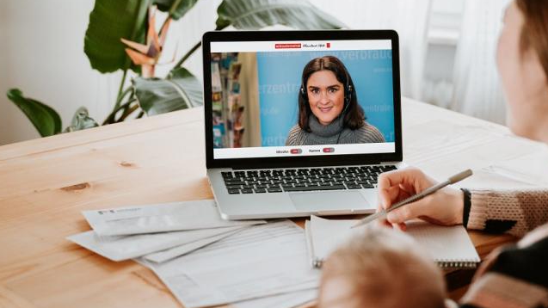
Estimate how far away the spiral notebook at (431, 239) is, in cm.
124.3
